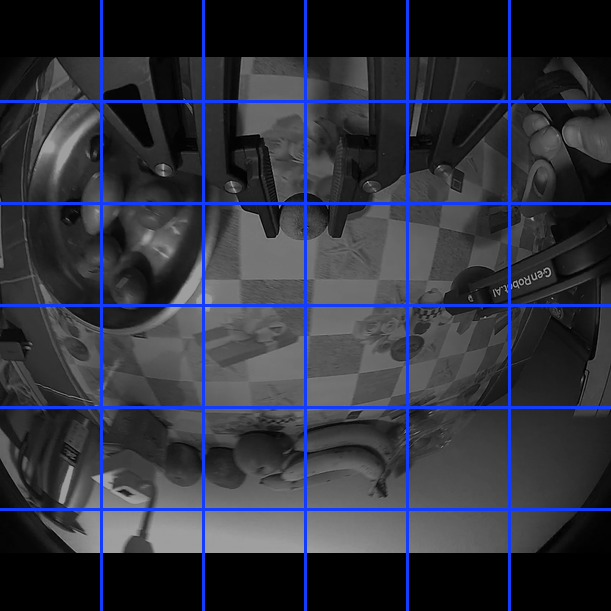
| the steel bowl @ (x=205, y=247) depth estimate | 154mm. |
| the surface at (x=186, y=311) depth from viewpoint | 203mm. |
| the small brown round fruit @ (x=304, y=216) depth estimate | 108mm. |
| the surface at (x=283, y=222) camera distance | 113mm. |
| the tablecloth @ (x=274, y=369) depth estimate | 249mm. |
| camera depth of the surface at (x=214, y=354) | 227mm. |
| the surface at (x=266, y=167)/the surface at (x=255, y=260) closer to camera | The surface at (x=266, y=167). |
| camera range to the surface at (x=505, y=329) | 323mm. |
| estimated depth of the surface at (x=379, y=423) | 350mm. |
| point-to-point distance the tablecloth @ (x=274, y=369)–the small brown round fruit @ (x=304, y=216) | 190mm. |
